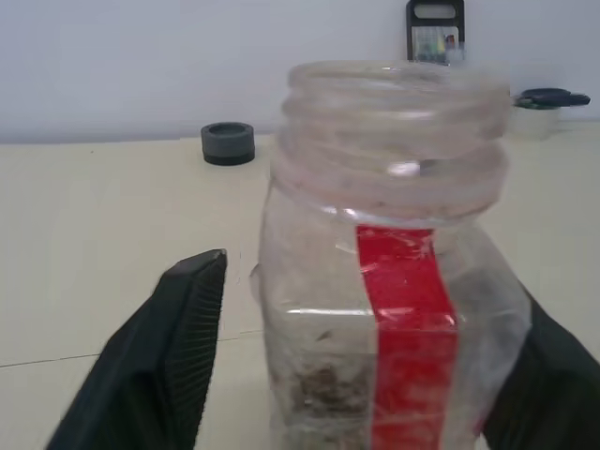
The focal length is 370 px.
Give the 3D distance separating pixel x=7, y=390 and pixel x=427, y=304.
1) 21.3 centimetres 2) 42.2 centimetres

1

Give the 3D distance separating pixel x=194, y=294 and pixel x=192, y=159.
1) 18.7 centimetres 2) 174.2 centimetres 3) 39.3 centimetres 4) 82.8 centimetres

3

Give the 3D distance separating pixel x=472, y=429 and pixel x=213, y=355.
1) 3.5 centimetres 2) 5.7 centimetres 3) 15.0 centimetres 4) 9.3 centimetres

2

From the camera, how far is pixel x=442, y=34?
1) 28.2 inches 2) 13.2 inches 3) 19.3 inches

3

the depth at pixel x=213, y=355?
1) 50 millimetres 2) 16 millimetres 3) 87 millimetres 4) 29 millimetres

3

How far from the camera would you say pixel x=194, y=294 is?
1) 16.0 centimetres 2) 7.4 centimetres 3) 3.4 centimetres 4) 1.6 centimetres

2

